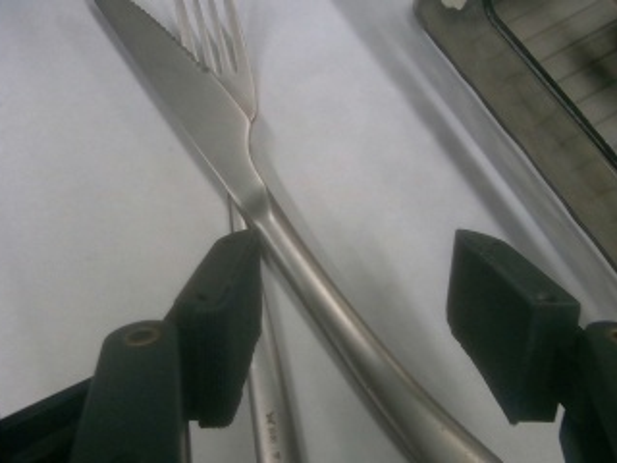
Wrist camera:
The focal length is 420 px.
The surface at (432,62) lies at roughly 158 mm from the camera.
The range from the camera to the surface at (240,112) is 145 mm.
The surface at (575,215) has a depth from the camera of 135 mm.
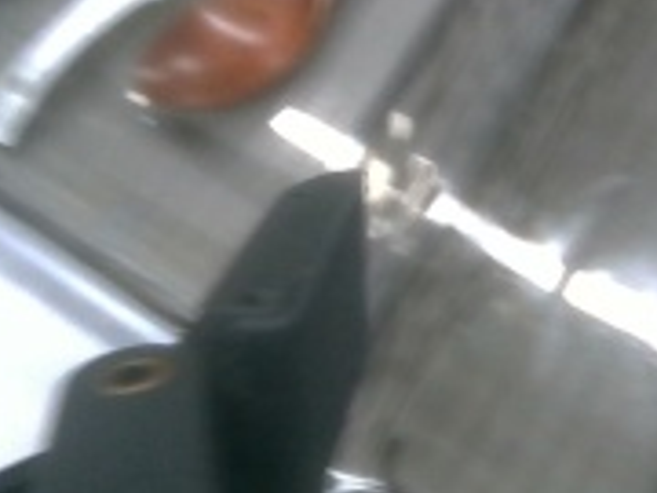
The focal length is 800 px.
The surface at (501,151) lies at roughly 239 mm from the camera.
The range from the camera to the surface at (85,180) is 276 mm.
The surface at (114,199) has a depth from the camera of 271 mm.
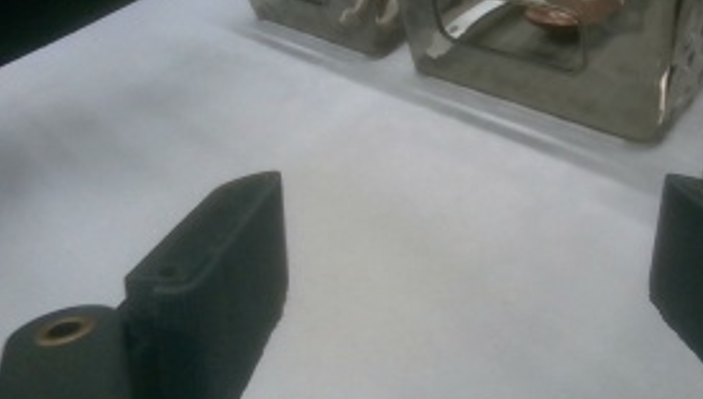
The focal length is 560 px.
The surface at (24,152) lies at roughly 387 mm from the camera.
The range from the camera to the surface at (553,154) is 249 mm.
The surface at (149,175) has a depth from the camera of 329 mm.
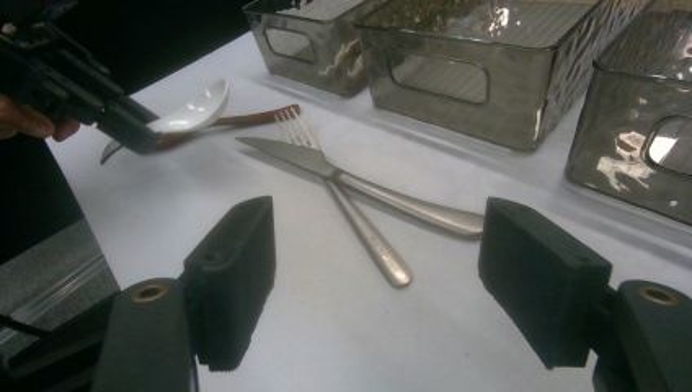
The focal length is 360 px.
The surface at (465,82) lies at roughly 243 mm from the camera.
The range from the camera to the surface at (170,98) is 452 mm.
The surface at (650,160) has a depth from the camera of 176 mm.
